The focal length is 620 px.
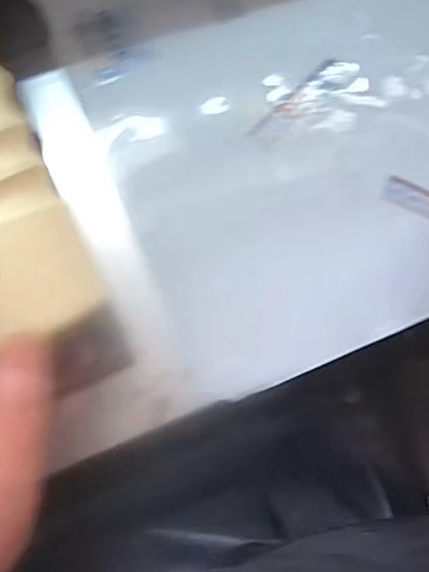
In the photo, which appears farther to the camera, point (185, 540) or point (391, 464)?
point (391, 464)

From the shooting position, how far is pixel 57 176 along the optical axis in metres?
0.389

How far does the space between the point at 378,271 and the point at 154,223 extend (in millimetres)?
152

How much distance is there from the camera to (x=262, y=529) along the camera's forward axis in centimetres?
30.4

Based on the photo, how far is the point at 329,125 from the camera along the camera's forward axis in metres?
0.424

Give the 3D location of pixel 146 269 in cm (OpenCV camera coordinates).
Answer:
(-4.3, -0.9, 39.9)

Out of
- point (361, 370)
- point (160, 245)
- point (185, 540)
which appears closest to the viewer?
point (185, 540)

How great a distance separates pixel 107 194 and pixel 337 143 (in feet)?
0.513

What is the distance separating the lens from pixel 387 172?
0.423 m

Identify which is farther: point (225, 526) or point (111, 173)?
point (111, 173)

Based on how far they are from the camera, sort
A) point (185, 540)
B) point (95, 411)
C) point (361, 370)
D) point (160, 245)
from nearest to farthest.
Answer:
point (185, 540)
point (95, 411)
point (160, 245)
point (361, 370)

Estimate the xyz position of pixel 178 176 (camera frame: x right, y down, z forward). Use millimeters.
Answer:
(-23, -69, 410)

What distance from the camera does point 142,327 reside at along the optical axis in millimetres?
393

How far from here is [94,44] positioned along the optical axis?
427 millimetres

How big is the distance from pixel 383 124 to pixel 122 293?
208 mm

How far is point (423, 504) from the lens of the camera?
1.160ft

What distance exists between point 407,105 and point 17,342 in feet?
1.036

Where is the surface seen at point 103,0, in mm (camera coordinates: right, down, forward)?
(-70, -179, 417)

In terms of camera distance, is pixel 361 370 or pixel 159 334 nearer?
pixel 159 334

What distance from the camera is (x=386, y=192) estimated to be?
42.0 centimetres

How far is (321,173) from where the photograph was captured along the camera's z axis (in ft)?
1.380

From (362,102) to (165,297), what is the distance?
0.611 feet

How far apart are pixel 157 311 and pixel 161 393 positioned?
5.2 cm
